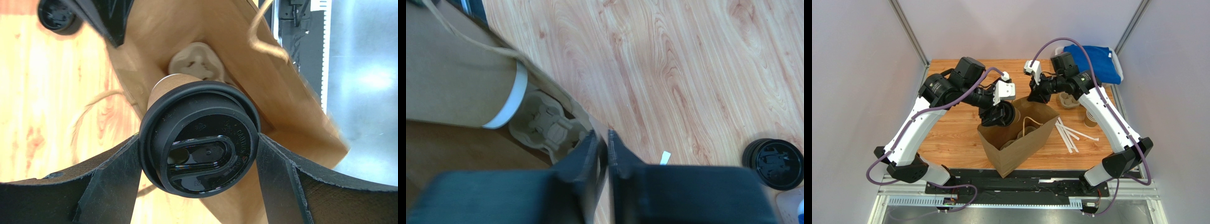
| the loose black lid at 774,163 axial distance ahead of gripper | 82 mm |
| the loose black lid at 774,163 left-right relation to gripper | right |
